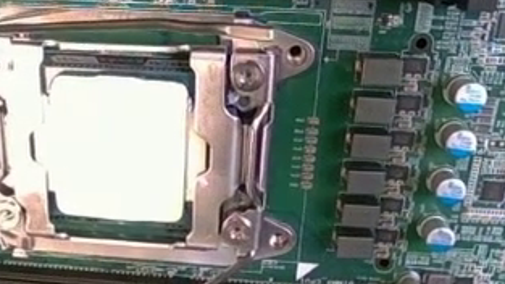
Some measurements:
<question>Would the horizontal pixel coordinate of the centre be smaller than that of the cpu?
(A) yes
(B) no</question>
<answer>B</answer>
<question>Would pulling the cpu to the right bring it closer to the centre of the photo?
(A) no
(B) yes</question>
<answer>B</answer>
